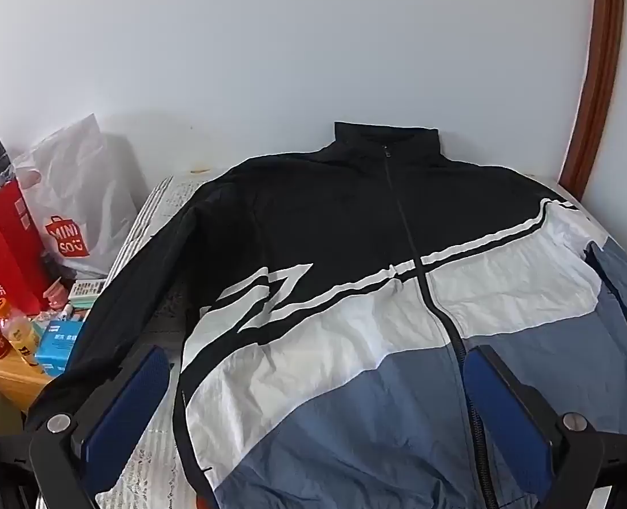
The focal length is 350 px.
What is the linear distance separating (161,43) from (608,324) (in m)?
0.814

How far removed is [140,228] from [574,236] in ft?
2.271

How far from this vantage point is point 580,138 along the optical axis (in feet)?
2.064

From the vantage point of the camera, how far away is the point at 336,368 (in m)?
0.306

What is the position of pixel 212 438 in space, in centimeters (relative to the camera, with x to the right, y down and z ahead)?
(-8.1, 14.8, 24.9)

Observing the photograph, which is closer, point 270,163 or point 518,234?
point 518,234

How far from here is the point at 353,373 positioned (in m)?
0.299

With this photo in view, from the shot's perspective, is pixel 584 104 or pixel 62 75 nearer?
pixel 62 75

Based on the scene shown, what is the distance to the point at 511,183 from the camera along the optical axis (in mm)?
604

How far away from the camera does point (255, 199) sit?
0.545 meters

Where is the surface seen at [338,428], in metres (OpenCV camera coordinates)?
(0.020, 0.143, 0.265)

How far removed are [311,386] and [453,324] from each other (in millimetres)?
157

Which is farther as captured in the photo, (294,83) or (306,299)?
(294,83)

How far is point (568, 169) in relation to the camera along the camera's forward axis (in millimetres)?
689

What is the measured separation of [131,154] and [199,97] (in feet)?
0.615

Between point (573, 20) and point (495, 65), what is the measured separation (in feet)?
0.833

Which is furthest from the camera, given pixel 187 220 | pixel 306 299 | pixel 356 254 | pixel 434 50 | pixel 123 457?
pixel 434 50

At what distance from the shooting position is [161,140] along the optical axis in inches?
24.26

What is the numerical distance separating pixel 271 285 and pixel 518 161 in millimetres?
637

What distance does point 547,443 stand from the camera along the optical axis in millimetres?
58

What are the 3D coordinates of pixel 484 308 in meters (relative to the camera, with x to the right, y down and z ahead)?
(0.192, 0.062, 0.361)

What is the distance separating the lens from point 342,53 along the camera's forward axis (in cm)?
54.7

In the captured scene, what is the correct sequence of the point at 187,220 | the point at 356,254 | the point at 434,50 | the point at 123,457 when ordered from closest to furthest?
the point at 123,457 < the point at 187,220 < the point at 356,254 < the point at 434,50
